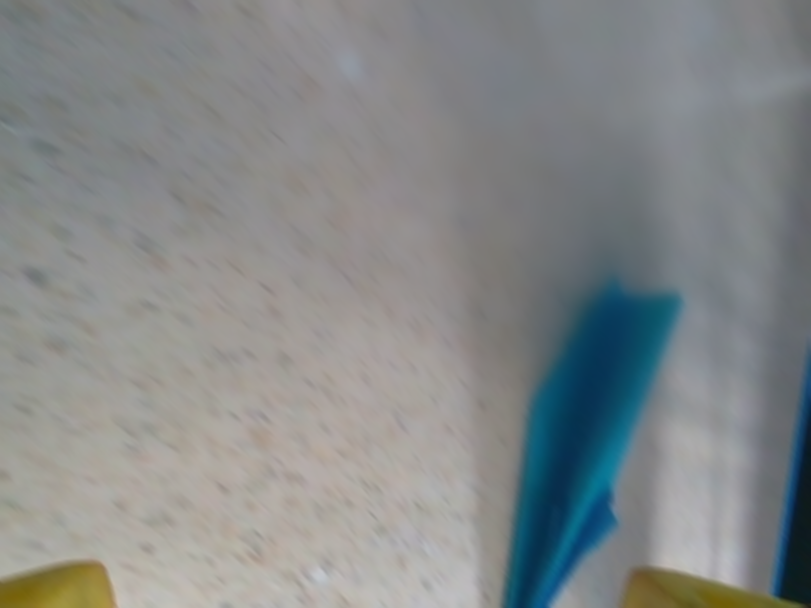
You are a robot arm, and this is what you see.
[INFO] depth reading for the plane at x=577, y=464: 29.7 centimetres
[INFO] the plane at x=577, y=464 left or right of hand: Right
